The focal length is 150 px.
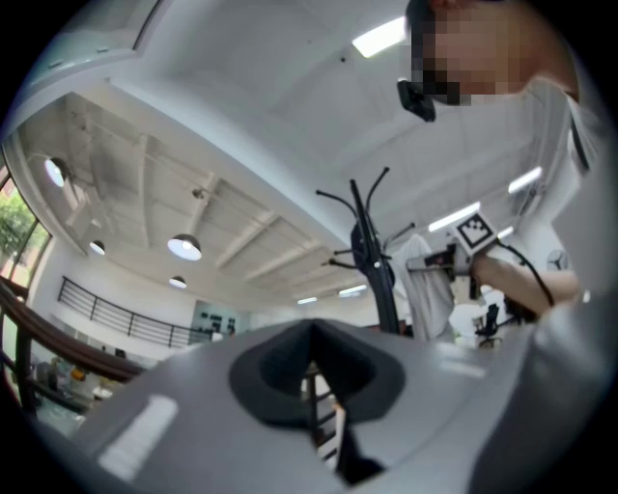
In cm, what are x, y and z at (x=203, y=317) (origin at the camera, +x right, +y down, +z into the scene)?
(-482.0, 316.9, 530.5)

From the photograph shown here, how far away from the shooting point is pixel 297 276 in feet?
18.918

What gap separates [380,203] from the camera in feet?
10.162

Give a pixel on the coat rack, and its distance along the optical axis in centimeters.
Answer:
(372, 260), 38.9 centimeters

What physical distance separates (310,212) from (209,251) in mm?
4976

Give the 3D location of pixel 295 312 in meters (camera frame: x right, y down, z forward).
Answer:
(-0.811, 3.606, 7.699)

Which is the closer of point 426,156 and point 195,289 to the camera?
point 426,156

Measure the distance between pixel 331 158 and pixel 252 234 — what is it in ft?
8.769

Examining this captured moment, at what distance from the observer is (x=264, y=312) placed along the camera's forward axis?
640.1 cm

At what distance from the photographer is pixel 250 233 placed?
3730 millimetres

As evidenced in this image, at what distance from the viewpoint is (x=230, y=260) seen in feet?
16.667

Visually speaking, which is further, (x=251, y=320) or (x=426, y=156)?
(x=251, y=320)

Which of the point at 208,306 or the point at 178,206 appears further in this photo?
the point at 208,306

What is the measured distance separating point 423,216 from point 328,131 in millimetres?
3184

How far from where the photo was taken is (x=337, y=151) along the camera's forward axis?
7.310ft

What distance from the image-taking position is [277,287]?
6636 millimetres

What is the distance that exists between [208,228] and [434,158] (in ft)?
18.764

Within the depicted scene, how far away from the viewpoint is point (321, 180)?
2027 mm
